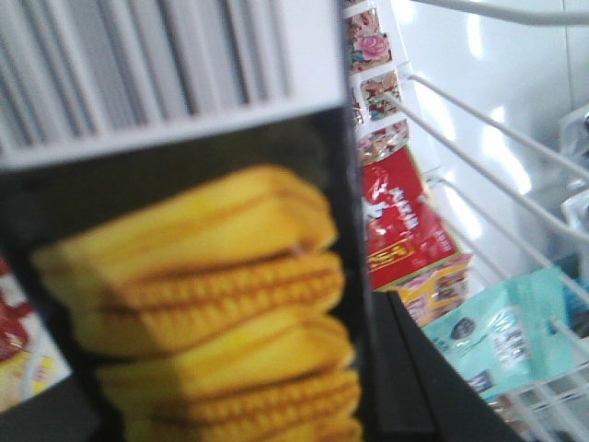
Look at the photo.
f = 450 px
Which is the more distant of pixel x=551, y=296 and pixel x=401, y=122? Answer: Pixel x=401, y=122 lies farther out.
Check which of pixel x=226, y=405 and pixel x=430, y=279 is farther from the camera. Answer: Pixel x=430, y=279, by depth.
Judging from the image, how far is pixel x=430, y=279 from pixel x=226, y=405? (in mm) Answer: I'd say 533 mm.
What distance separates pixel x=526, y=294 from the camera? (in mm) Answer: Maybe 317 mm.
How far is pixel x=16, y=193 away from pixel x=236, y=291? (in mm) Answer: Looks like 29 mm.
